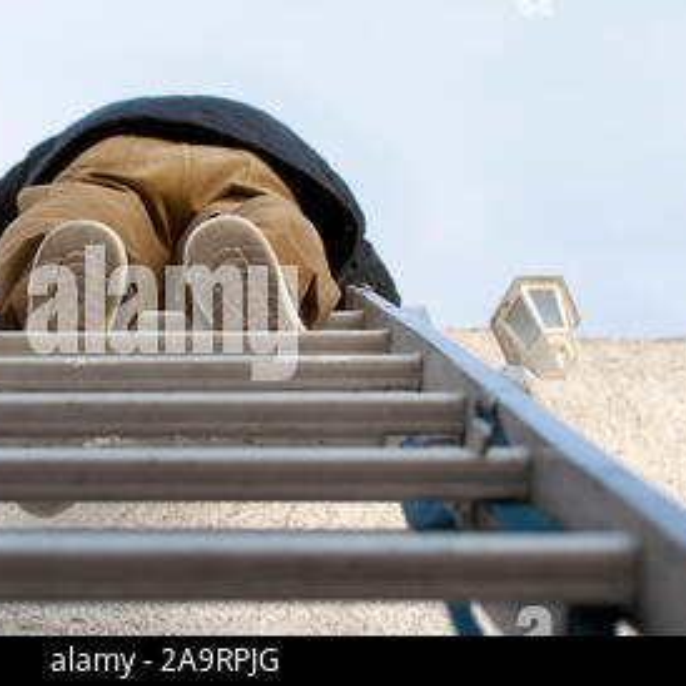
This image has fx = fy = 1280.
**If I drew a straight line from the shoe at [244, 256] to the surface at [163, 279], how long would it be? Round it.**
0.3 m

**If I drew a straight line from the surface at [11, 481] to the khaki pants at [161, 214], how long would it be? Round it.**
~0.7 m

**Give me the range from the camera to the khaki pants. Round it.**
I'd say 1.7 m.

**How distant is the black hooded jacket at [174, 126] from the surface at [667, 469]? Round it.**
It's about 0.9 m.

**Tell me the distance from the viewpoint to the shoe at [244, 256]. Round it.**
Roughly 1.4 m.

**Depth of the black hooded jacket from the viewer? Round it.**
Its depth is about 1.7 m.

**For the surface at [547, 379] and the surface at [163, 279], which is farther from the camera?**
The surface at [547, 379] is further away.

